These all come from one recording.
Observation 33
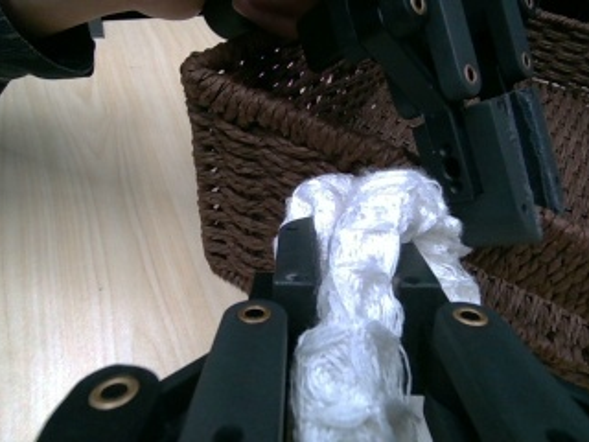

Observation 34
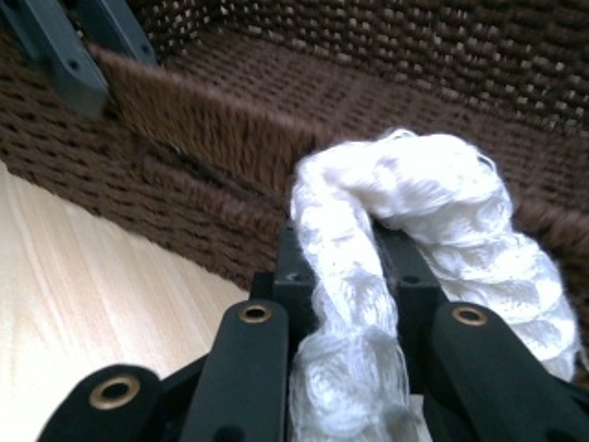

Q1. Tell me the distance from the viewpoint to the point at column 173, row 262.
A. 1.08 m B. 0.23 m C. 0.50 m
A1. B

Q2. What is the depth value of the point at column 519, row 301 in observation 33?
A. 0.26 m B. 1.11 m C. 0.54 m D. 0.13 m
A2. D

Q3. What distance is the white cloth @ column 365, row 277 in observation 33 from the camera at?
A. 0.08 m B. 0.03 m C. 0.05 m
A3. A

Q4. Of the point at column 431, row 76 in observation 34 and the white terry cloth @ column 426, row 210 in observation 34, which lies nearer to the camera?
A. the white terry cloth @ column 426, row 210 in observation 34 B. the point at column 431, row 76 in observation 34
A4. A

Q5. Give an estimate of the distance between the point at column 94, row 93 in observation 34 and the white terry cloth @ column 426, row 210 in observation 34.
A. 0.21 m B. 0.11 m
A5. B

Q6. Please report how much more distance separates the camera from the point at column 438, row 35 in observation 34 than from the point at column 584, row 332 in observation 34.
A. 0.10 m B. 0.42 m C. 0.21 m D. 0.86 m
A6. C

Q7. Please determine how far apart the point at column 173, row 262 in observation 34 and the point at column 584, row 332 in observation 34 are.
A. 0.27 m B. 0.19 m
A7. B

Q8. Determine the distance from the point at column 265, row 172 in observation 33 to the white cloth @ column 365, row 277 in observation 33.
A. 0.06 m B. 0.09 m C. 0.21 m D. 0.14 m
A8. B

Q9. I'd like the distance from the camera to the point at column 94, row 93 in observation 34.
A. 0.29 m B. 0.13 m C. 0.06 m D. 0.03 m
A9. B

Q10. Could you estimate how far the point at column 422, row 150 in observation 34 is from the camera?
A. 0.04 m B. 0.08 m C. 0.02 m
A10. B

